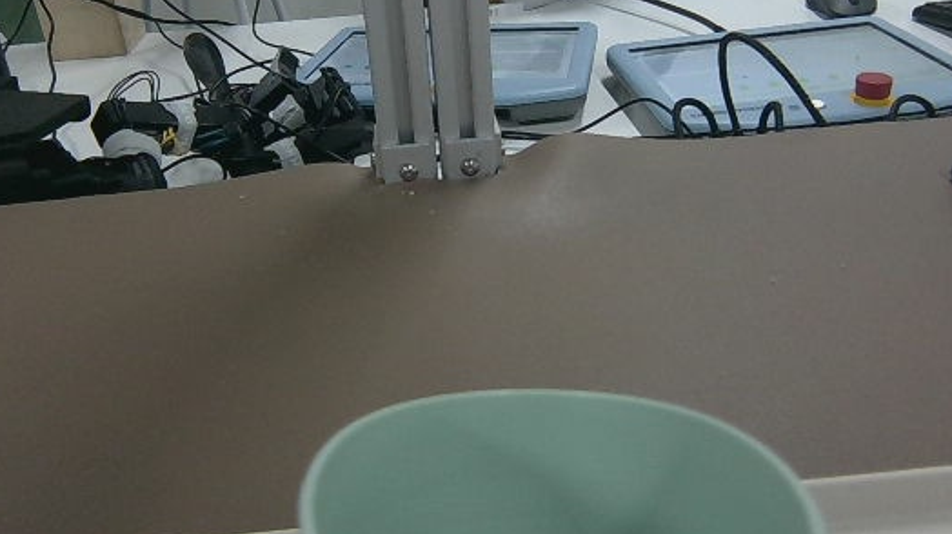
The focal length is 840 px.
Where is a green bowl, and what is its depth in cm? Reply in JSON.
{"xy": [515, 493], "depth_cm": 18.4}
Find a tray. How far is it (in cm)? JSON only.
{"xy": [931, 533], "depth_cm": 24.8}
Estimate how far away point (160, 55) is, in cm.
107.6
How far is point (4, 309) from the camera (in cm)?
38.0
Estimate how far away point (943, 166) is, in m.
0.449
